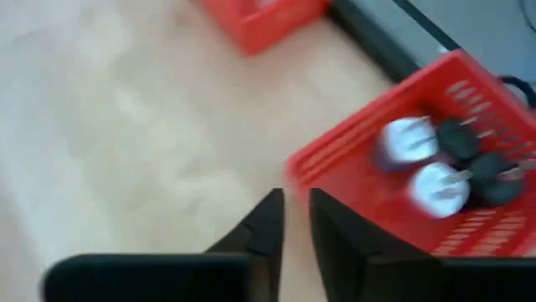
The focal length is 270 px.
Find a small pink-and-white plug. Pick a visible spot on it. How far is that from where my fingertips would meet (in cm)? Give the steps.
Where the fingertips would meet: at (296, 199), depth ≈ 10.9 cm
Small pink-and-white plug: at (440, 189), depth ≈ 16.6 cm
Ahead = object depth − fingertip depth = 16.6 − 10.9 = 5.7 cm
Right of the fingertips ≈ 9.5 cm
Down from the fingertips ≈ 0.4 cm
Total distance = √(ahead² + right² + down²) = √(5.7² + 9.5² + 0.4²) = 11.1 cm
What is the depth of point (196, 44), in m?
0.243
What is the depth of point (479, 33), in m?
0.264
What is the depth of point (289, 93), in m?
0.230
